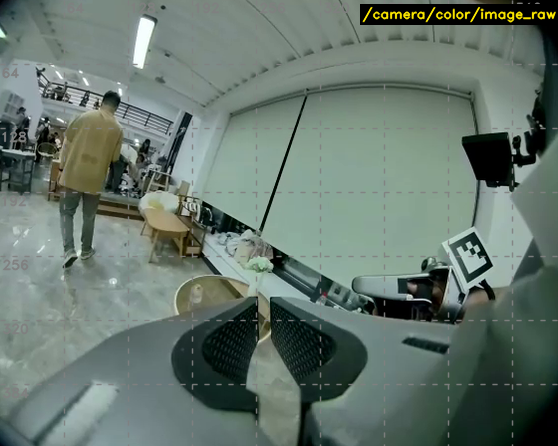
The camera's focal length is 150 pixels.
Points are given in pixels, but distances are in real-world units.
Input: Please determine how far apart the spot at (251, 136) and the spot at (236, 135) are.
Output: 0.5 m
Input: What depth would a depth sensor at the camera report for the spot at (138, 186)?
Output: 2.9 m
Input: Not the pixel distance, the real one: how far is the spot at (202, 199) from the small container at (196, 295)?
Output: 2.4 m
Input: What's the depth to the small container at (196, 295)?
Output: 0.7 m
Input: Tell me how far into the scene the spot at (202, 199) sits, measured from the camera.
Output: 2.7 m
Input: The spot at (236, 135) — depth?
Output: 2.3 m
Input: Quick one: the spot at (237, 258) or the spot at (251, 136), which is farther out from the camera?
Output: the spot at (251, 136)
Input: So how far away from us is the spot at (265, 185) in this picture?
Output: 1.8 m
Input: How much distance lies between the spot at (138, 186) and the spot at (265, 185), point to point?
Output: 3.7 m
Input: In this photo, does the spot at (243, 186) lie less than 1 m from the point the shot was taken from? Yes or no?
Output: no
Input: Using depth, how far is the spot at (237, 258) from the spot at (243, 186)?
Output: 1.0 m
